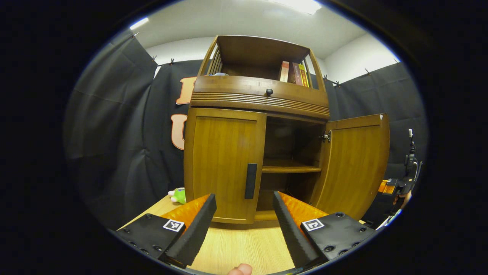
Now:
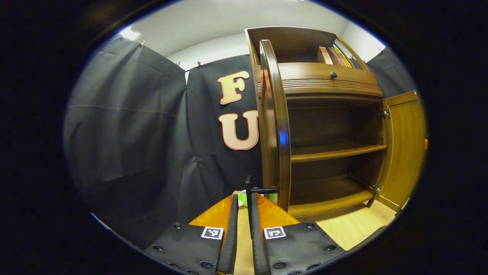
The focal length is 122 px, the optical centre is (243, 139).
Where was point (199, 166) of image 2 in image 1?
[146, 159]
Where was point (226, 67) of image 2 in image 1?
[193, 68]
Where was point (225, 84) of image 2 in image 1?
[186, 85]
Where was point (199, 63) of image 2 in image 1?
[172, 60]
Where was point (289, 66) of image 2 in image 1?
[232, 79]
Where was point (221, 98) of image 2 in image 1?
[178, 98]
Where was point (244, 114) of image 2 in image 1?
hidden
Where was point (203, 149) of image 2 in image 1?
[151, 144]
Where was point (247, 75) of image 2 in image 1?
hidden
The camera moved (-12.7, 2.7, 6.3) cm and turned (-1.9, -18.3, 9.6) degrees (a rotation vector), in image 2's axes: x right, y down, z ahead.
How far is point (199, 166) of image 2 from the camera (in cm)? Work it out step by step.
Match in image 1: (146, 159)
Lens distortion: too large to triangulate
Estimated depth ≈ 90.0 cm
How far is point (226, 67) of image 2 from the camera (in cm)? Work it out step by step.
Match in image 1: (193, 68)
Lens distortion: too large to triangulate
Estimated depth ≈ 91.7 cm
